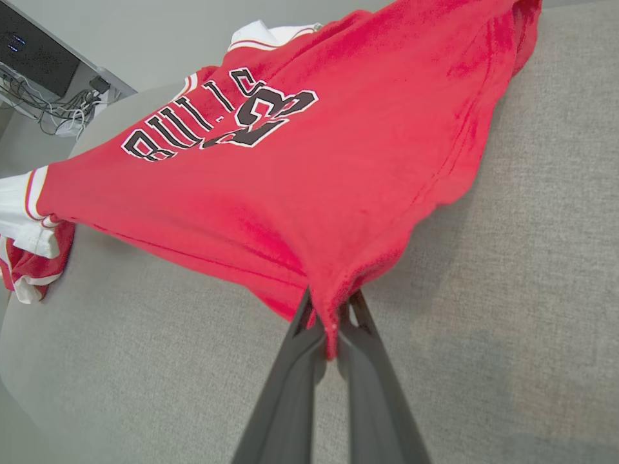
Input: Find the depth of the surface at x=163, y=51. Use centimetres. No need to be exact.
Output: 89 cm.
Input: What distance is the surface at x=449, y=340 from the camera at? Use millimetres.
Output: About 161 mm.
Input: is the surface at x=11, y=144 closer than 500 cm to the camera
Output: yes
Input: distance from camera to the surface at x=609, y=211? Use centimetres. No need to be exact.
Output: Roughly 15 cm.
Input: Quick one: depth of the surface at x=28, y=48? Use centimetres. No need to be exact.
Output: Approximately 179 cm.
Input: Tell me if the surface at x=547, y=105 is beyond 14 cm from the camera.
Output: yes
